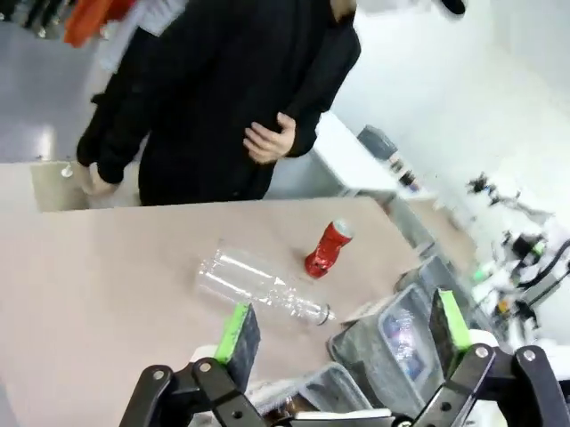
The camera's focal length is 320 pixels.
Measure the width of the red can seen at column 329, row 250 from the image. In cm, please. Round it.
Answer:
It measures about 5 cm.
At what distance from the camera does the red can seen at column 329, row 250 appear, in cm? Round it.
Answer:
It's about 62 cm away.
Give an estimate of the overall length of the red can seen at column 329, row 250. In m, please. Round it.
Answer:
Roughly 0.13 m at its longest.
